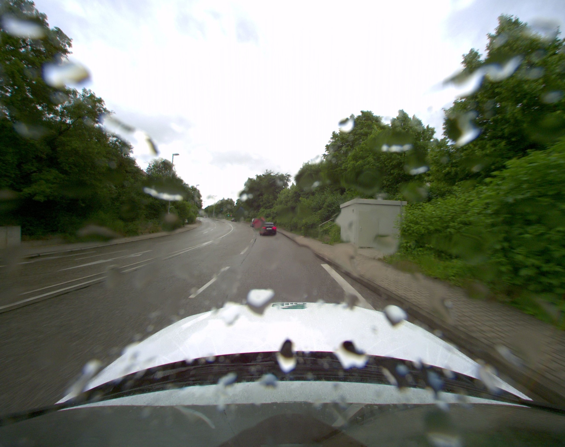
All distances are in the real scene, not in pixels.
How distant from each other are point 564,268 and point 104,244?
2124cm

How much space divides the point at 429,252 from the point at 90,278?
388 inches

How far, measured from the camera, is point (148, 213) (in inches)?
1002

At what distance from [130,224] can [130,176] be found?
282 inches

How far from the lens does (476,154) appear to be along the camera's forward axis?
25.9 ft

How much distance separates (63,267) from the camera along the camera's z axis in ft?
26.0

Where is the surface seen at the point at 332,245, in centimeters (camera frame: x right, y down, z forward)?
(280, 141, 1300)

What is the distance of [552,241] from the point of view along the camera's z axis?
3209 mm

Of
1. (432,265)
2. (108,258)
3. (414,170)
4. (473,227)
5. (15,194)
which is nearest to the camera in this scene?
(473,227)

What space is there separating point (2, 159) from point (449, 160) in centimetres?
2128

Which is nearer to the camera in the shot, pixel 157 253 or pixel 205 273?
pixel 205 273

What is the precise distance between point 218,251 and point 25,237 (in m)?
11.3

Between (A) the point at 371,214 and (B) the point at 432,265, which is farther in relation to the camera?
(A) the point at 371,214

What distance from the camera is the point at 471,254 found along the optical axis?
4.78 meters

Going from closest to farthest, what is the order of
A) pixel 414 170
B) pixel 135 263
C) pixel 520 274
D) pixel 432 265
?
pixel 520 274, pixel 432 265, pixel 135 263, pixel 414 170

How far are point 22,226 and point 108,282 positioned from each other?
12020 millimetres

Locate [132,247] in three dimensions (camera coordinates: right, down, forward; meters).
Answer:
(-10.42, 1.67, 14.32)

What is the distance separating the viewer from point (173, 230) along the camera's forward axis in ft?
97.8

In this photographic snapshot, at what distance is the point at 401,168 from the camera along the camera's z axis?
17.4 metres

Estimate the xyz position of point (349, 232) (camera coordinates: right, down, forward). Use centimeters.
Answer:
(380, 61, 1275)

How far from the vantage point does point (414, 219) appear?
22.6 feet

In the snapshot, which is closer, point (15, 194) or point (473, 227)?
point (473, 227)

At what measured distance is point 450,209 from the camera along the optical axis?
642 centimetres
